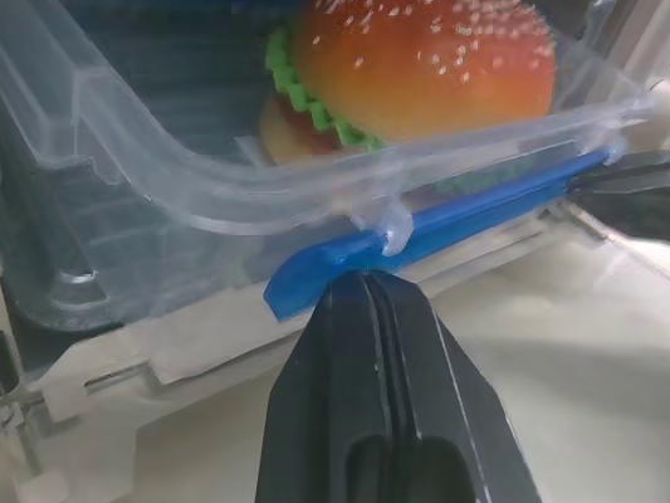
1. how far between point x=298, y=351 and point x=665, y=284
1: 114.1 centimetres
2: 57.9 centimetres
3: 29.4 centimetres
3
2. Which is nearer to the camera, would you say: point x=665, y=284 or point x=456, y=418?
1: point x=665, y=284
2: point x=456, y=418
2
3. Find the distance between point x=309, y=278 and the camera.
1: 10.3 centimetres
2: 16.1 centimetres
3: 6.6 centimetres
4: 25.3 centimetres
1
4. What is the depth value of point x=190, y=384?
1: 13.2 centimetres
2: 46.0 centimetres
3: 7.1 centimetres
4: 24.6 centimetres
1
5. How far off is point x=224, y=199 from whoever took this picture?
1: 7.7 centimetres
2: 5.1 centimetres
1
